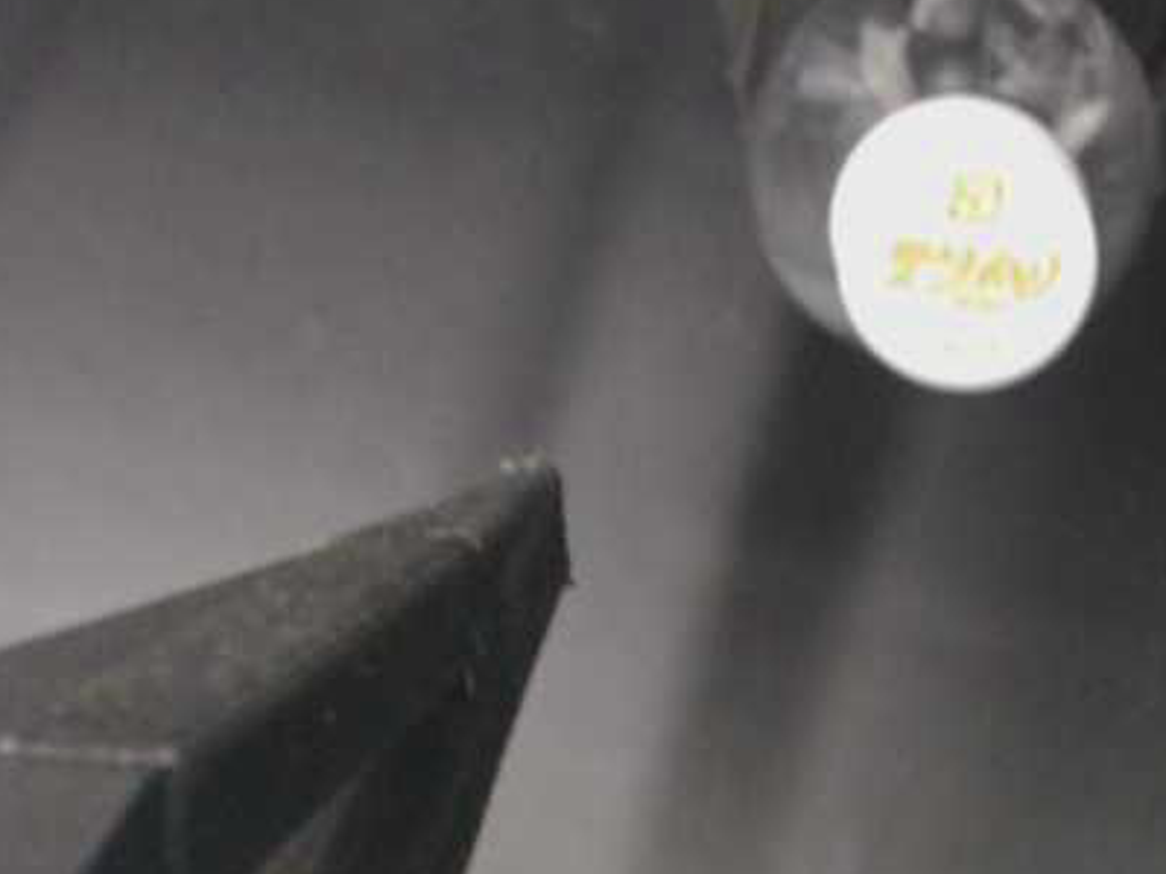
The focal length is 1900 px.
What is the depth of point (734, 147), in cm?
42.4
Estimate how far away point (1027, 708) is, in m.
0.454
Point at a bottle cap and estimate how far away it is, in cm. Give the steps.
Pixel: (962, 244)
Edge pixels: (931, 97), (992, 386)
Size in the image = √((992 − 931)² + (386 − 97)²) = 295 px
True size ≈ 3.5 cm
Distance from the camera = focal length × true size / size in the image = 1900 × 3.5 / 295 = 22.5 cm
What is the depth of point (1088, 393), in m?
0.434
